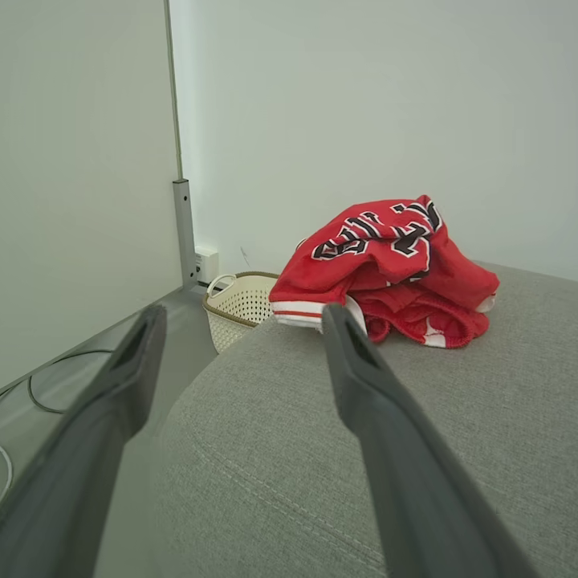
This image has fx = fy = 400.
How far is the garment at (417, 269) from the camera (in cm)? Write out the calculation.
Real size ~ 17.1 cm
Edges: (290, 259), (495, 276)
Apparent size = sqrt((495 - 290)**2 + (276 - 259)**2) = 206 px
Depth = focal length * real size / apparent size = 400 * 17.1 / 206 = 33.2 cm
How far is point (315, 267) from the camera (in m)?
0.33
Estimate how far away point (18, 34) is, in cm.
59.2
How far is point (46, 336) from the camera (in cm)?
75.3
